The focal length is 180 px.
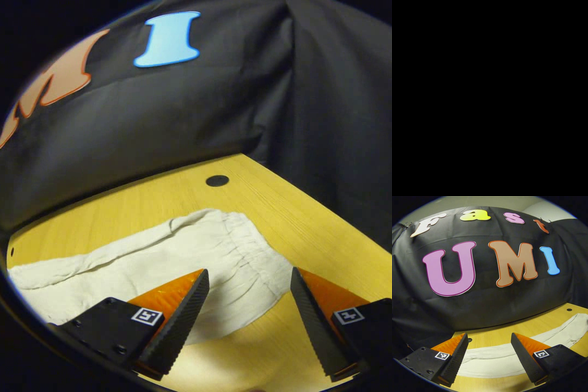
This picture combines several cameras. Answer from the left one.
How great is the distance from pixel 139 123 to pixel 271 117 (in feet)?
1.349

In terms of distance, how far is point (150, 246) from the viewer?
273mm

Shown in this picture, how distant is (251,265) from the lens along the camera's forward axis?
202mm

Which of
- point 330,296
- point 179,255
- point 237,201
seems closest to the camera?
point 330,296

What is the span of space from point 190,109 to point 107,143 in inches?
8.51

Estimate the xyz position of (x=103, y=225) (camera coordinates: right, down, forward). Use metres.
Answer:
(-0.219, 0.071, 0.355)

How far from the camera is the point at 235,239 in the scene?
0.251m

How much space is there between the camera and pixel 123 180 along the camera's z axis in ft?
1.506

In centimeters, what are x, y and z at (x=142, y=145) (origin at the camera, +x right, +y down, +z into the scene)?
(-13.6, -13.4, 39.1)

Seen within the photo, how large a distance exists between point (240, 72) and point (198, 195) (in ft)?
1.299

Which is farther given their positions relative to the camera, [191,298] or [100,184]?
[100,184]

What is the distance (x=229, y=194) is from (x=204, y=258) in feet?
0.625

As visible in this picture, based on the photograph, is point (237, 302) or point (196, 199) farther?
point (196, 199)

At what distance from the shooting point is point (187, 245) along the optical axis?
0.862ft

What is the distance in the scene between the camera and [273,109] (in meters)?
0.471

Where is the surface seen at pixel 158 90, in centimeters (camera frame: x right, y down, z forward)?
(-10.9, -26.4, 32.5)

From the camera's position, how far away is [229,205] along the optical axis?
0.348 metres

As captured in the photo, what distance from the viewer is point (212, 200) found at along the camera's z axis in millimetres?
374

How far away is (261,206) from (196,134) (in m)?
0.266

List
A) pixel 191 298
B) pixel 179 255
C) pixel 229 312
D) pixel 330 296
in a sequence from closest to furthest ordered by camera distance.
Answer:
1. pixel 330 296
2. pixel 191 298
3. pixel 229 312
4. pixel 179 255

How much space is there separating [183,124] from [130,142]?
0.447 ft

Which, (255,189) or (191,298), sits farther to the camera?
(255,189)

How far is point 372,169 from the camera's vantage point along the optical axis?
321 mm
